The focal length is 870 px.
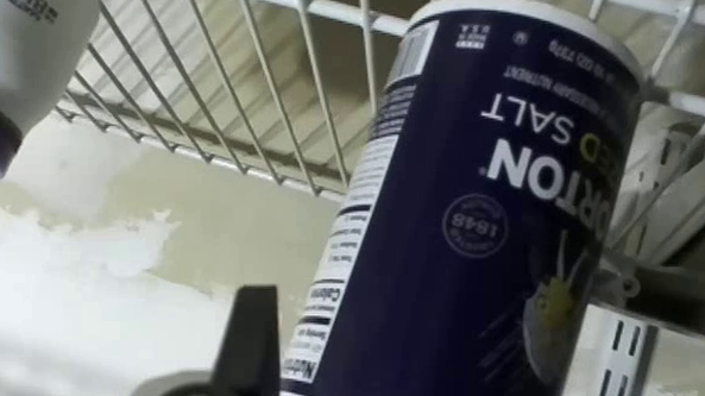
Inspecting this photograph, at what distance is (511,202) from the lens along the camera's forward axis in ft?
0.810

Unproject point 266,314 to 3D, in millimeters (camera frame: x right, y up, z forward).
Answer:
(-14, -19, 145)

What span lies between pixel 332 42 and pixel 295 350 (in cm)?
14.5

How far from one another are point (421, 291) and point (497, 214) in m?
0.031

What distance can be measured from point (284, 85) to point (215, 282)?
0.670ft

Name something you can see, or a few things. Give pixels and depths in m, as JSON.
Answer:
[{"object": "Morton salt canister", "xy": [467, 246], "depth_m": 0.243}]

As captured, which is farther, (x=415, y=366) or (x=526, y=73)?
(x=526, y=73)

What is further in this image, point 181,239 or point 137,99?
point 181,239

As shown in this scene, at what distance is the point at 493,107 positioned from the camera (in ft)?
0.839

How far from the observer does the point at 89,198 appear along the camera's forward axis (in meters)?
0.601

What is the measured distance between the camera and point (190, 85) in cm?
44.2

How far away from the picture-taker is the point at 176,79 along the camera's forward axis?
46.4 centimetres

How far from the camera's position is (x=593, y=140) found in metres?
0.261

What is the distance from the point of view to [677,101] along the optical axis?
30.2 cm

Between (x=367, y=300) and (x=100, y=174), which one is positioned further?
(x=100, y=174)

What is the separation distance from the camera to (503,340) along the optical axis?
0.238m

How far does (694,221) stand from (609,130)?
0.149 meters

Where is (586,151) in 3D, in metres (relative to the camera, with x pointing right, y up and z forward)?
(0.070, 0.014, 0.259)
